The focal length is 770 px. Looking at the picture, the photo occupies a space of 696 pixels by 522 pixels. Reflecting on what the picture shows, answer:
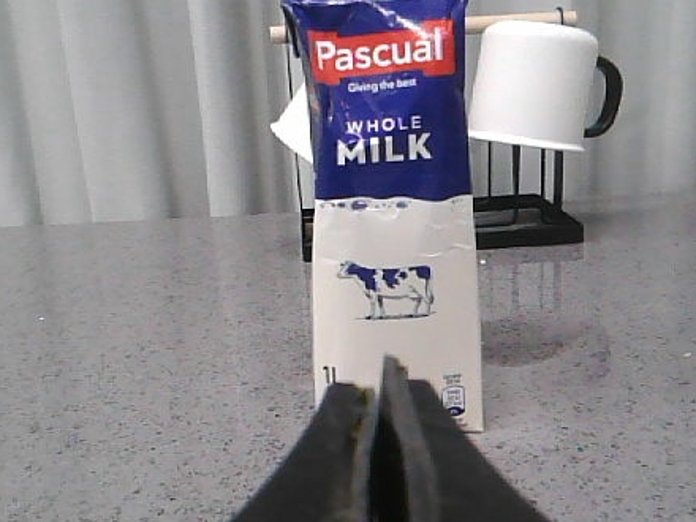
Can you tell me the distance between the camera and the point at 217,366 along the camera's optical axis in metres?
0.44

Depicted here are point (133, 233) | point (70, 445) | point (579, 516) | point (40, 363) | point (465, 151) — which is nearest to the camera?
point (579, 516)

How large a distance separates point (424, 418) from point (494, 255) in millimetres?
522

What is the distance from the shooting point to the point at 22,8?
74.2 centimetres

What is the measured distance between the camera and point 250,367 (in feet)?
1.41

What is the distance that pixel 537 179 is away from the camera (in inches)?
30.87

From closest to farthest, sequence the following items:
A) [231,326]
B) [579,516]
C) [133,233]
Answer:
[579,516]
[231,326]
[133,233]

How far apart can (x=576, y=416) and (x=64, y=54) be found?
0.61 metres

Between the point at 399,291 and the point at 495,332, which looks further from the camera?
the point at 495,332

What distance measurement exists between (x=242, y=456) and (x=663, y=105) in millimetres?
613

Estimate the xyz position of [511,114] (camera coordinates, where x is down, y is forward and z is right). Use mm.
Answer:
(-107, 564, 120)

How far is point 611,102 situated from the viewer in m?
0.61

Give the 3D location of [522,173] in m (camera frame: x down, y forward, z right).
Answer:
(-0.090, 0.785, 0.179)

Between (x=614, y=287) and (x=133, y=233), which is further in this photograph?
(x=133, y=233)

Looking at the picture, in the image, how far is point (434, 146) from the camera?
29.9 cm

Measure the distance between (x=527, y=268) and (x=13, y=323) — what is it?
36.0cm

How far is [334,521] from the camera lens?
0.236ft

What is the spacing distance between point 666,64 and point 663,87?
2.3cm

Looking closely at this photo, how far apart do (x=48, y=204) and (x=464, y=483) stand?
2.596 feet

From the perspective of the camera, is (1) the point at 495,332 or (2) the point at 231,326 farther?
(2) the point at 231,326

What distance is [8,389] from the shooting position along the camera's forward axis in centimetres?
42.6

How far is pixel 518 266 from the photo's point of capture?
579mm

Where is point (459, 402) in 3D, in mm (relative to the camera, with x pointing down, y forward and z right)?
(62, 341, 49)
